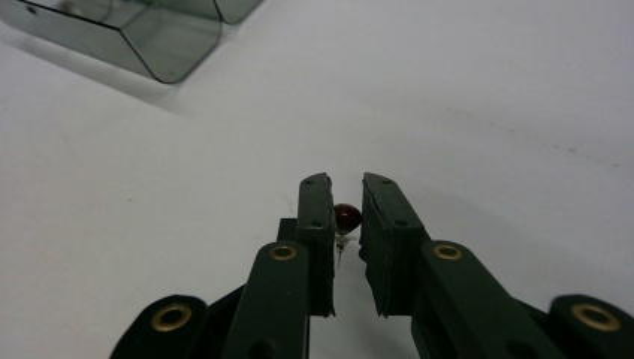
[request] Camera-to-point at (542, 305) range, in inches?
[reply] 4.1
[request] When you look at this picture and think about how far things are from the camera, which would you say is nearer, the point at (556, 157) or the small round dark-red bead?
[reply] small round dark-red bead
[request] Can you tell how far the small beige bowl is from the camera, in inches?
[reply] not found
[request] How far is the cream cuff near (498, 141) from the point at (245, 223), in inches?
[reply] cream cuff not visible
